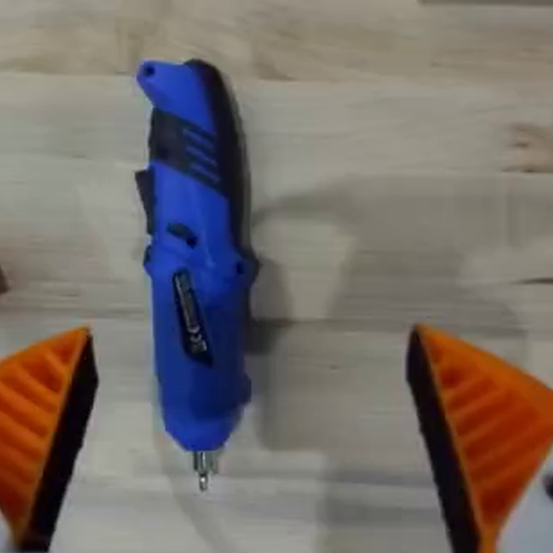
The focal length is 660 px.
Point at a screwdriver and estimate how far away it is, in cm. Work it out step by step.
Location: (193, 270)
Endpoints: (182, 64), (216, 450)
Span in the image = √((216 − 182)² + (450 − 64)²) = 387 px
Real span ≈ 19.8 cm
Distance from the camera = focal length × real span ÷ span in the image = 660 × 19.8 ÷ 387 = 33.8 cm
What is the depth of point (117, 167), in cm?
36.9
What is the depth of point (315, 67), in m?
0.359
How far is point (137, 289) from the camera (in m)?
0.374
